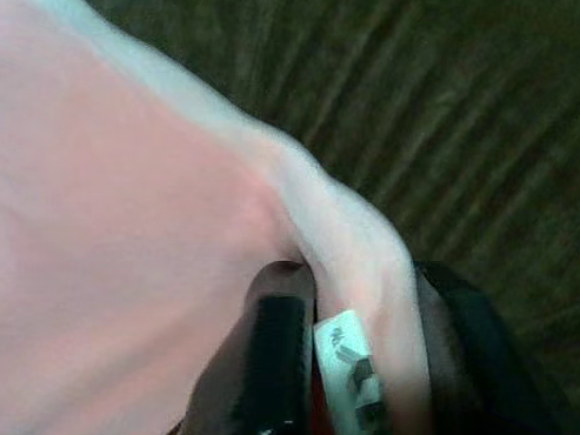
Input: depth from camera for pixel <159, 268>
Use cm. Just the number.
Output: 10.8
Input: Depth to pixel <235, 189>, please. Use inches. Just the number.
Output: 4.0
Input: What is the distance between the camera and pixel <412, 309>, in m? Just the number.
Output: 0.075
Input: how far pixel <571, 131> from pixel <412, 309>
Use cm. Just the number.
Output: 35.3
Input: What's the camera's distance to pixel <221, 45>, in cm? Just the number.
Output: 47.2
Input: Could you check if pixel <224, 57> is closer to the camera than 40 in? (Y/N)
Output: Y
